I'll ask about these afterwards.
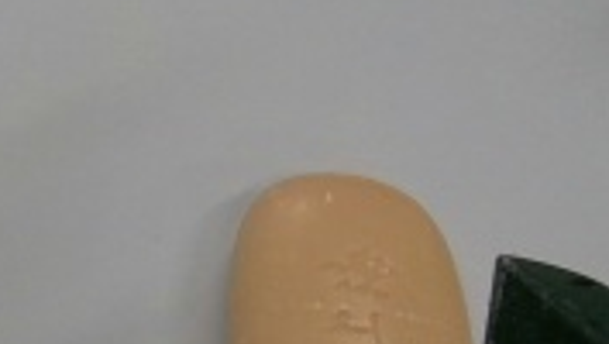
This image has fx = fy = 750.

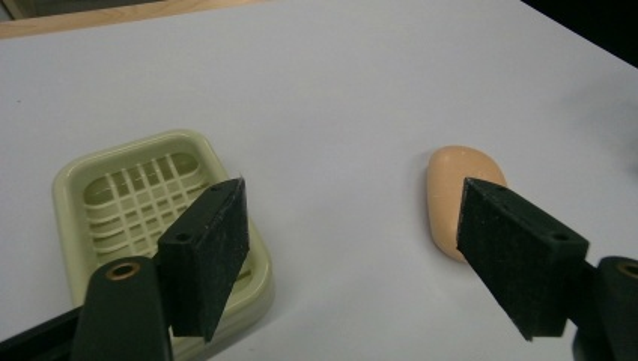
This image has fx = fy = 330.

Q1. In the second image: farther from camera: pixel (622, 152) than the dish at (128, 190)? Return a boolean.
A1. True

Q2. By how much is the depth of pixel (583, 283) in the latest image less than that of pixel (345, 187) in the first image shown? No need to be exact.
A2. 5 in

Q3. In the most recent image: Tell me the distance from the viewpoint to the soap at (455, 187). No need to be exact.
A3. 9 in

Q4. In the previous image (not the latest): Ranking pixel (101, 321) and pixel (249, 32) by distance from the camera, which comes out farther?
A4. Pixel (249, 32)

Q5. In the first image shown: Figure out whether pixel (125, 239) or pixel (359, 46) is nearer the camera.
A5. Pixel (125, 239)

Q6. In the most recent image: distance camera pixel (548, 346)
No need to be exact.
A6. 7 in

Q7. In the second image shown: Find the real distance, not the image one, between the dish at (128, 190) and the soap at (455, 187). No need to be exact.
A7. 8 in

